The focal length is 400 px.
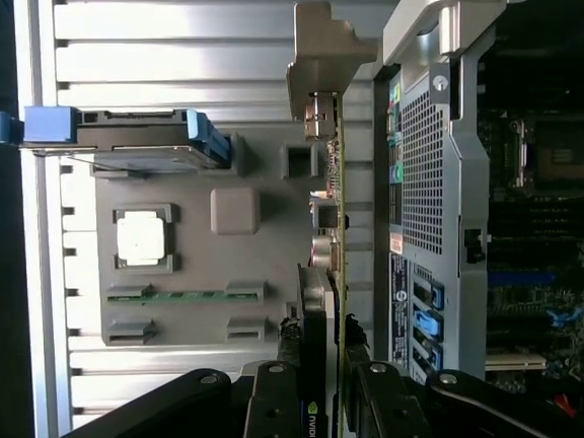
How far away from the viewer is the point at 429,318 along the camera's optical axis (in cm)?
25.9

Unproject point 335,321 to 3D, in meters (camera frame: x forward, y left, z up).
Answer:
(0.135, -0.015, -0.035)

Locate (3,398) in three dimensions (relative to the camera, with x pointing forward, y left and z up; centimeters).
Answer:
(136.5, 97.8, -61.1)

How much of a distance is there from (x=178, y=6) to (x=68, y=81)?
12.9cm

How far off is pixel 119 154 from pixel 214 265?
16.5 cm

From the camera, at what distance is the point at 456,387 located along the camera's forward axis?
9.5cm

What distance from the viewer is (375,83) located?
1.211 feet

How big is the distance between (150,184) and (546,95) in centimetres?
38.4

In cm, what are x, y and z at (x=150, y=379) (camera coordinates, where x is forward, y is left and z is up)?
(39.8, 14.0, -16.0)

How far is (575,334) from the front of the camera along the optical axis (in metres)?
0.380

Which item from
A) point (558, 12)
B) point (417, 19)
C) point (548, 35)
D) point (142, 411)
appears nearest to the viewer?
point (142, 411)

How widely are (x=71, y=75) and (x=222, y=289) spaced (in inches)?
9.92

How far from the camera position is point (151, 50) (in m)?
0.384

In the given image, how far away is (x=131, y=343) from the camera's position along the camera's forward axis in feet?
1.201

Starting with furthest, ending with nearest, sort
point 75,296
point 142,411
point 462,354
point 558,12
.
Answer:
point 75,296 > point 558,12 > point 462,354 > point 142,411

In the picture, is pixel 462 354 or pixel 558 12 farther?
pixel 558 12

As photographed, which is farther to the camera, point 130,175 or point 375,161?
point 375,161

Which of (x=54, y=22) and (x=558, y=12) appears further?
(x=54, y=22)

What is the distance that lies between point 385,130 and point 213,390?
32.1 cm

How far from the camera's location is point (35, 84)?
38.3 cm

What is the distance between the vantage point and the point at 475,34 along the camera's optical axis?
0.221 meters

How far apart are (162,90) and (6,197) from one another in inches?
50.47

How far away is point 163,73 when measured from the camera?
1.262 feet
